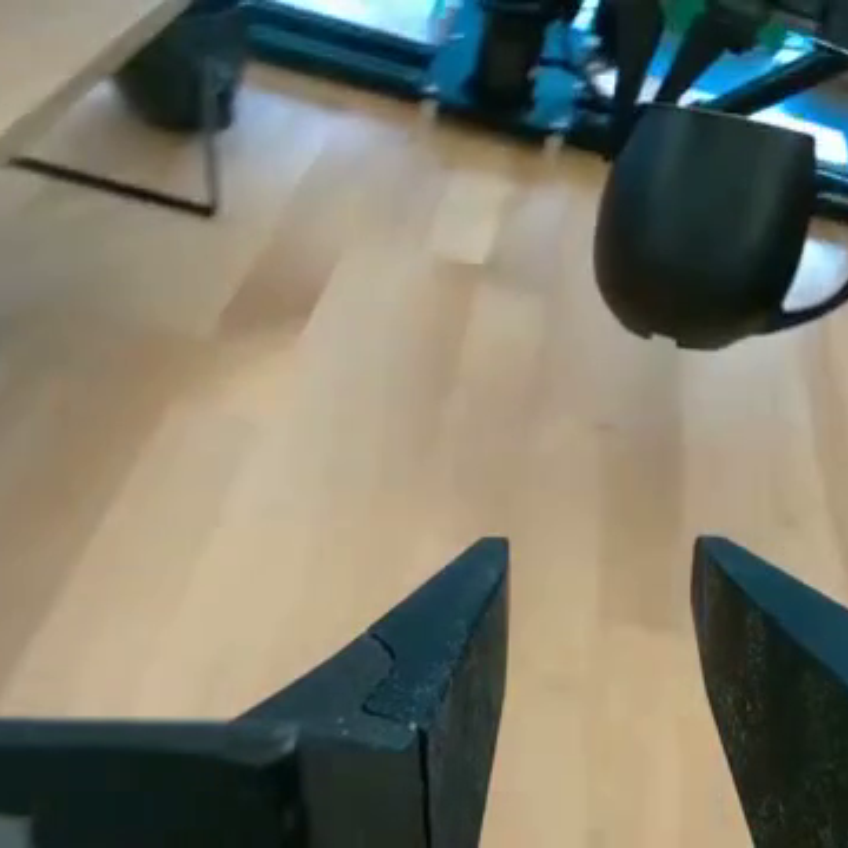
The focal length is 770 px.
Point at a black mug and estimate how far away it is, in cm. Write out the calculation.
Location: (705, 208)
Edge pixels: (711, 347), (756, 123)
Apparent span = sqrt((756 - 711)**2 + (347 - 123)**2) = 228 px
Physical span ~ 9.9 cm
Distance = focal length * physical span / apparent span = 770 * 9.9 / 228 = 33.4 cm
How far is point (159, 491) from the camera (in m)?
0.36
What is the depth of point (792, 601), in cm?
8.2
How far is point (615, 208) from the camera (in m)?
0.35
